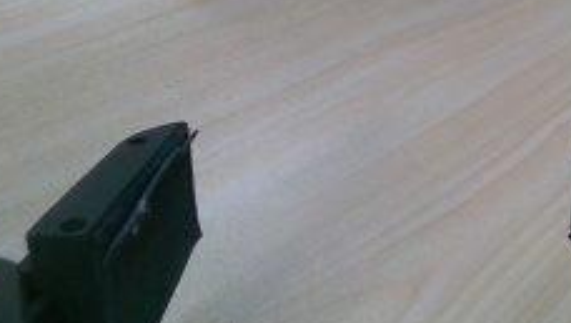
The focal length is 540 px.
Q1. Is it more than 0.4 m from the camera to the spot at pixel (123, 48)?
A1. No

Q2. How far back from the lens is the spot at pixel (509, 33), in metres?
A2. Roughly 0.21 m

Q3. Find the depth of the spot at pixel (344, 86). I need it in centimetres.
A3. Roughly 19 cm

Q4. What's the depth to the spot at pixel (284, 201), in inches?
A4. Roughly 6 in

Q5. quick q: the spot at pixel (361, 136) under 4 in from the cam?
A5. No

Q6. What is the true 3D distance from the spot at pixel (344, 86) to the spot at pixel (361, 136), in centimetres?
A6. Roughly 2 cm

